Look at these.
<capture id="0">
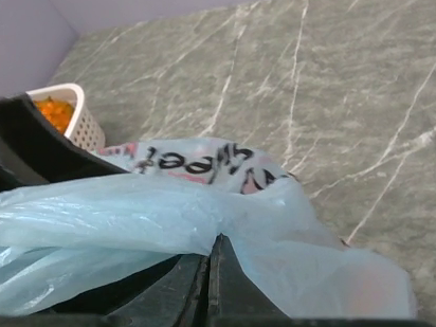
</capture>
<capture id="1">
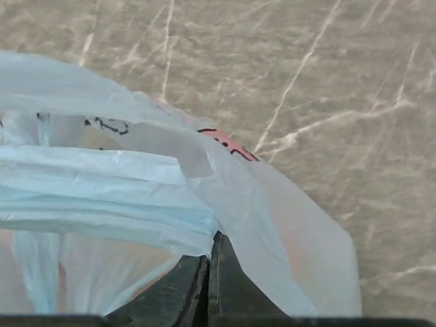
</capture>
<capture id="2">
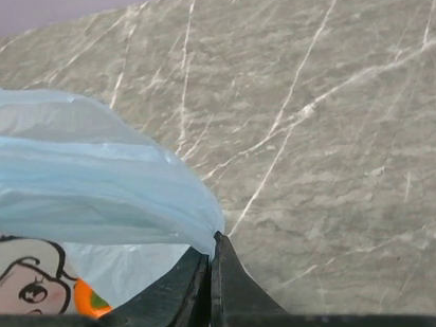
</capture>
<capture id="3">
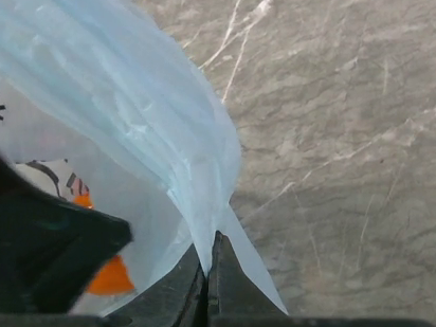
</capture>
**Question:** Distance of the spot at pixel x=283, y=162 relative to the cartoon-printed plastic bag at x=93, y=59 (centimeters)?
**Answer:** roughly 17.4 cm

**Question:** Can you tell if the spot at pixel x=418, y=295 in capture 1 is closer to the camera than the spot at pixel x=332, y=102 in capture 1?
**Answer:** yes

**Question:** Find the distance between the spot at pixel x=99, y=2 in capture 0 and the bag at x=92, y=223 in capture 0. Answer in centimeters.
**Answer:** roughly 82.6 cm

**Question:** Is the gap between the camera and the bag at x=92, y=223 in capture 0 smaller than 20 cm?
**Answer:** yes

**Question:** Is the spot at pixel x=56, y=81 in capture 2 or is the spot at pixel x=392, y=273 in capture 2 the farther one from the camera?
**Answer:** the spot at pixel x=56, y=81 in capture 2

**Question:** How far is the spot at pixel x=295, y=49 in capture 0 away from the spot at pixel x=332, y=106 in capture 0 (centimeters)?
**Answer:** roughly 13.0 cm

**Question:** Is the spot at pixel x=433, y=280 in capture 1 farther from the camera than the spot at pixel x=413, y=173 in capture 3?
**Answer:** yes

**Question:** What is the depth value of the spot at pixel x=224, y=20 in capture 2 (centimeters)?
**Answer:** roughly 57.2 cm

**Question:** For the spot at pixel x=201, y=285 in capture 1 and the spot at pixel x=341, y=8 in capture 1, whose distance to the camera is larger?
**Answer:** the spot at pixel x=341, y=8 in capture 1

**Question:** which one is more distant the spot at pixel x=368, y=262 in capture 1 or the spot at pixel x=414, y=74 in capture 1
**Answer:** the spot at pixel x=414, y=74 in capture 1

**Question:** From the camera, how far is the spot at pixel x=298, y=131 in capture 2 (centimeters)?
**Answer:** roughly 41.3 cm

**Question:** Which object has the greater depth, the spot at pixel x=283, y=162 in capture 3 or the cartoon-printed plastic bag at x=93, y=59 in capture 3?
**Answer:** the spot at pixel x=283, y=162 in capture 3

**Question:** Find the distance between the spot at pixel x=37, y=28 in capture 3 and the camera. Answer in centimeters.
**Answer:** roughly 16.6 cm

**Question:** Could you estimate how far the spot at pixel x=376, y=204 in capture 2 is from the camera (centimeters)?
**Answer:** roughly 33.6 cm

